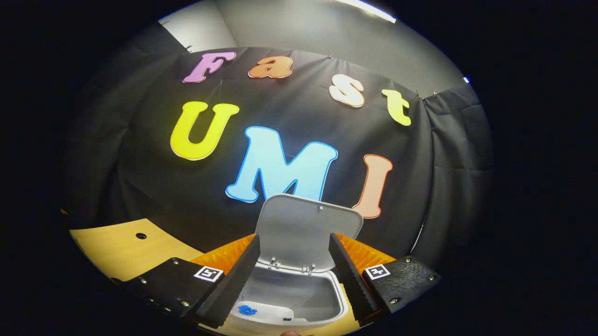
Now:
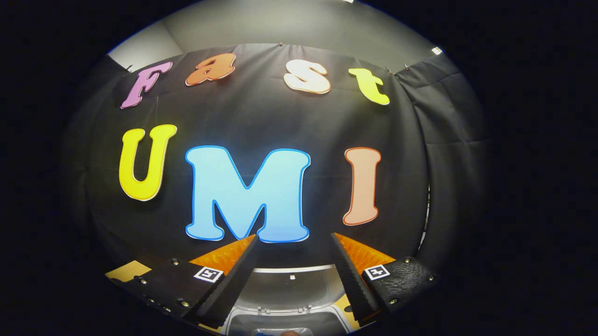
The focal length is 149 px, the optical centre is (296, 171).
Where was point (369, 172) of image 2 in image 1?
[380, 177]
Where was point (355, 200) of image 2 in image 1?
[364, 196]
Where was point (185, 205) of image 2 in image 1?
[231, 169]
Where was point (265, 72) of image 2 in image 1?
[315, 79]
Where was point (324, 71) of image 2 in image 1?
[361, 88]
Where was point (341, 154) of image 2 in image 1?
[361, 157]
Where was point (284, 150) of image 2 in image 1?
[320, 143]
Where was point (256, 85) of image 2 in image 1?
[307, 89]
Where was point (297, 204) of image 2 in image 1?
[320, 185]
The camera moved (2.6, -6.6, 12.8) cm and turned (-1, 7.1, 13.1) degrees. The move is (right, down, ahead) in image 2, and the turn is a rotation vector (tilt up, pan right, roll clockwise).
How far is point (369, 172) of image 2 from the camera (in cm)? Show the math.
Same point in image 1: (380, 177)
Lens distortion: too large to triangulate
Depth ≈ 45.8 cm
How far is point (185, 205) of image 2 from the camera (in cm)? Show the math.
Same point in image 1: (231, 169)
Lens distortion: too large to triangulate
Depth ≈ 32.2 cm
